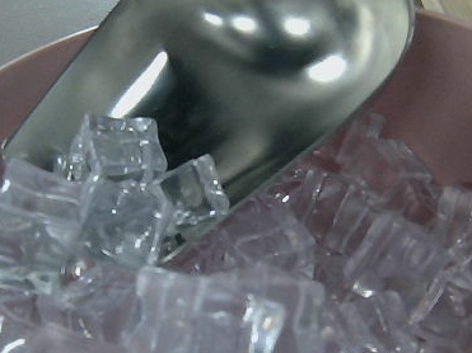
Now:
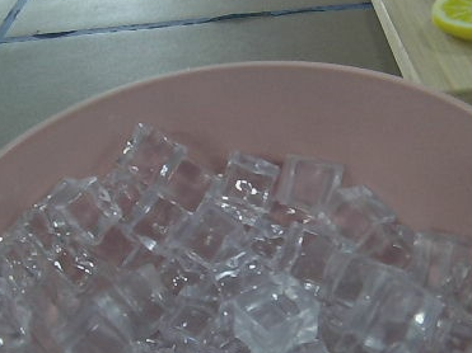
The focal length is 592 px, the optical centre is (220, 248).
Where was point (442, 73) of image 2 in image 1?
out of view
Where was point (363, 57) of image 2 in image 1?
out of view
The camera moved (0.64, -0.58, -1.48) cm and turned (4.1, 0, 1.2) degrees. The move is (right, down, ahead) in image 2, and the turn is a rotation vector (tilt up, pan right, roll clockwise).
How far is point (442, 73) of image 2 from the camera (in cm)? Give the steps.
Match in image 1: out of view, so can't triangulate
Depth: about 38.4 cm
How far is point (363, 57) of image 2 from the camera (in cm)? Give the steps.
Match in image 1: out of view, so can't triangulate
Depth: about 44.6 cm
